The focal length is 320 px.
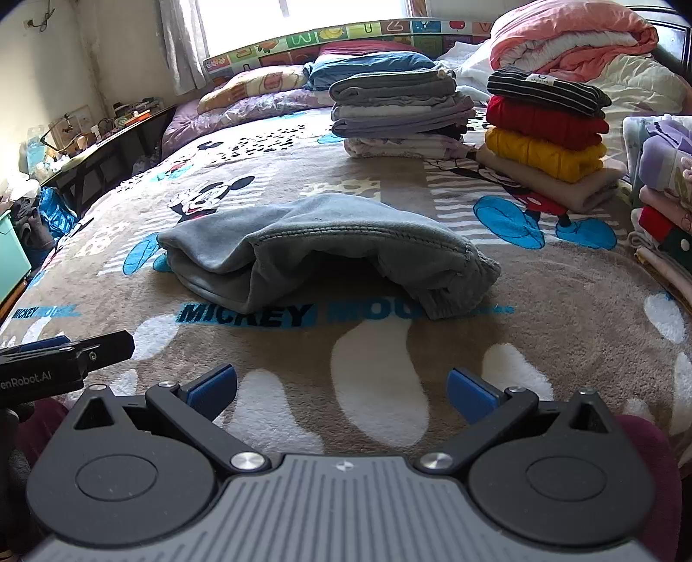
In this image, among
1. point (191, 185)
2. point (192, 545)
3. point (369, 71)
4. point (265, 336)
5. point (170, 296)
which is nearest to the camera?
point (192, 545)

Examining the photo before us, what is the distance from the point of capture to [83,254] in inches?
22.50

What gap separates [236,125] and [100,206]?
2.343 ft

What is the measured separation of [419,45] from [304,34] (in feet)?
2.006

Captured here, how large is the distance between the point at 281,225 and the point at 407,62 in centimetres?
123.9

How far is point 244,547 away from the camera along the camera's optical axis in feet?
0.113

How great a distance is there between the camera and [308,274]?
1.110 feet

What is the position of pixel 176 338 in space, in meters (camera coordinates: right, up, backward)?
(-0.186, -0.052, -0.323)

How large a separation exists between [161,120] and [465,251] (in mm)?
2152

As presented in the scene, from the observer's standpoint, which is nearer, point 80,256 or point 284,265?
point 284,265

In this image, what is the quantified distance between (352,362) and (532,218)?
313mm

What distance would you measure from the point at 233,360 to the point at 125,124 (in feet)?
6.044

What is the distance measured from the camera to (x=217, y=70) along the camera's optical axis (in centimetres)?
142.5

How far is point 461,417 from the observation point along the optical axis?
0.706 ft

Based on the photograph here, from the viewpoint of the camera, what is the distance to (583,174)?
0.367m

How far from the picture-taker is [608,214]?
363mm

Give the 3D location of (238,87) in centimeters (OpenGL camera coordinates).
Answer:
(-49.8, 97.3, -125.5)

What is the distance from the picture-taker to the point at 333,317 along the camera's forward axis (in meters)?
0.312

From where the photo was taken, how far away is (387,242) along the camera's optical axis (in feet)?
0.864

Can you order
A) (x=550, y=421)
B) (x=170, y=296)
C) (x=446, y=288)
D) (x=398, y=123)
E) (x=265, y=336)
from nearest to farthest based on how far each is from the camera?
(x=550, y=421), (x=446, y=288), (x=265, y=336), (x=170, y=296), (x=398, y=123)

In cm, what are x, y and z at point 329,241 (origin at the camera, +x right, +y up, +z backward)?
(-1.2, 4.5, -28.3)

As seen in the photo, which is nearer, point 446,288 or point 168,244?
point 446,288
